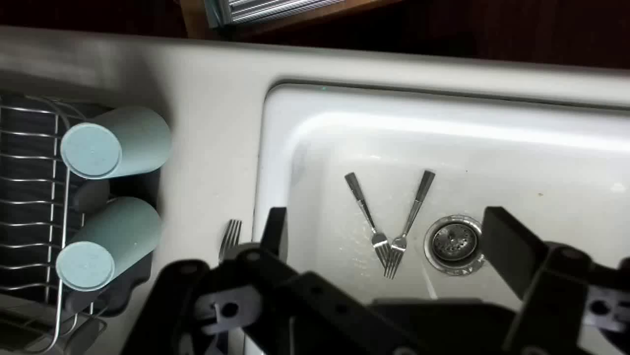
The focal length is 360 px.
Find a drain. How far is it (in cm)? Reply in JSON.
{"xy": [454, 254], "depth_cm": 64.8}
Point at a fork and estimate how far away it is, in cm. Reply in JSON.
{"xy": [399, 244], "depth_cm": 65.3}
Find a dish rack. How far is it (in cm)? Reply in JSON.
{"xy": [40, 222], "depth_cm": 49.8}
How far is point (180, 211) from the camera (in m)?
0.512
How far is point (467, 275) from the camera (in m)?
0.647
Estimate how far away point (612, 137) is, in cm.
41.3
